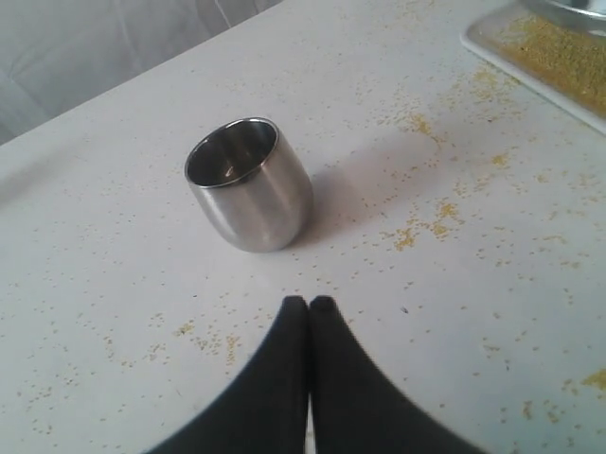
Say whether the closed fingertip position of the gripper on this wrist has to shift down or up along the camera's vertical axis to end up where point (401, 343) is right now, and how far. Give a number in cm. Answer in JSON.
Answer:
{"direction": "down", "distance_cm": 4.1}

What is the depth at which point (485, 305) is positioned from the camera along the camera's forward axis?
0.247 meters

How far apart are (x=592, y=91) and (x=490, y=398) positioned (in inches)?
9.26

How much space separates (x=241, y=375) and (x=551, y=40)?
0.409 m

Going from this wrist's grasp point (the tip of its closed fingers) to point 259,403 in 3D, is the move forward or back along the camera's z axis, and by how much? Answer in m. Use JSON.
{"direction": "back", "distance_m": 0.048}

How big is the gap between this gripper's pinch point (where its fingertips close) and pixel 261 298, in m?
0.189

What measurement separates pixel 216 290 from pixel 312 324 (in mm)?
236

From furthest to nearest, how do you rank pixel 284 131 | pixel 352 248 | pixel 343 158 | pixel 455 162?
pixel 284 131
pixel 343 158
pixel 455 162
pixel 352 248

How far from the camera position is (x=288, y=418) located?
0.222 ft

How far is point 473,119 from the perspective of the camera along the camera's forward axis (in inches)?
13.96

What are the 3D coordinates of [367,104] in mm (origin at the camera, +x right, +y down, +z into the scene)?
(59, -91, 416)

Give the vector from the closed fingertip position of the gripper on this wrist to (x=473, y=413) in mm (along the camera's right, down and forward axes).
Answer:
(76, 62, 93)

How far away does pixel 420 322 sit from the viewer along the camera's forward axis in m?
0.253

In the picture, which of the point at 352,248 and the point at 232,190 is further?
the point at 352,248

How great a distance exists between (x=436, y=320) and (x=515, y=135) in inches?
6.12

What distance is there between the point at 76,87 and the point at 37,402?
56.3 centimetres

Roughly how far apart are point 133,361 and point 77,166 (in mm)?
321

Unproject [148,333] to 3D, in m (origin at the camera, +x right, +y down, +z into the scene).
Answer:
(-0.104, 0.087, 0.319)

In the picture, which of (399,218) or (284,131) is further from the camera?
(284,131)

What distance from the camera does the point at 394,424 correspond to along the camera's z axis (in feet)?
0.215

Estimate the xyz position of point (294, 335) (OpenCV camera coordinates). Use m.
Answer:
(-0.001, 0.026, 0.094)

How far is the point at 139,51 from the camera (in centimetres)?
73.3

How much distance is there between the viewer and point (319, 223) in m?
0.334

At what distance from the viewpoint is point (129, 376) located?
0.982 ft

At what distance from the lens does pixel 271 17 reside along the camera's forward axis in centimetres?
64.9

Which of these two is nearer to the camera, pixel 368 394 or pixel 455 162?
pixel 368 394

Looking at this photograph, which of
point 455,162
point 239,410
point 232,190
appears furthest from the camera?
point 455,162
